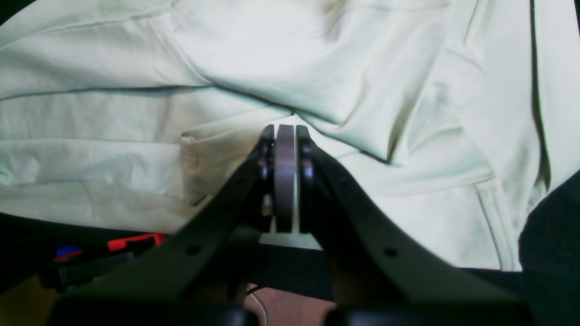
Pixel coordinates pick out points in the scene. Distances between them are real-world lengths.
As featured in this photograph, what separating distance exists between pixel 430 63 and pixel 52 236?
1.154ft

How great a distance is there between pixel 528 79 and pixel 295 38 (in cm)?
15.4

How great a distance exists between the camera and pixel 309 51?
0.492ft

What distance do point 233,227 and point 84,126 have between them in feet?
0.741

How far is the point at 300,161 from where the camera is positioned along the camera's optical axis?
0.319 feet

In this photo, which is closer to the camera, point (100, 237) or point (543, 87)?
point (543, 87)

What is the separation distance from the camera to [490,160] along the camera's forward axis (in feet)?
0.548

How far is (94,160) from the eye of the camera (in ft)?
0.714

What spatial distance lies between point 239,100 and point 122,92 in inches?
4.06

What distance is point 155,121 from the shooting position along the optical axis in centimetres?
20.4

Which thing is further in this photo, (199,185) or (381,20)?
(199,185)

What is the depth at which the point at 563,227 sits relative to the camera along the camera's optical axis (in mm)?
173

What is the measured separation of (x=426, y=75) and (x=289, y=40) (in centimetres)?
8.8

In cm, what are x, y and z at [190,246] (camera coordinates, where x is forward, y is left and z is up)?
(6.0, 2.4, -2.0)

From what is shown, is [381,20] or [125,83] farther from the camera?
[125,83]

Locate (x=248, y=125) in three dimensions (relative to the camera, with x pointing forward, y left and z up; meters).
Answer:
(0.185, 0.031, 0.028)

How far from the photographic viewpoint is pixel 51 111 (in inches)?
8.56

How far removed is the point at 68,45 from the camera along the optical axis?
0.650 ft

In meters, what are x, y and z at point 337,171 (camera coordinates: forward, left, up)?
(0.091, -0.017, -0.003)

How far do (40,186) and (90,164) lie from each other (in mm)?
65

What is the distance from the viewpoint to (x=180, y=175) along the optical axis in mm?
205
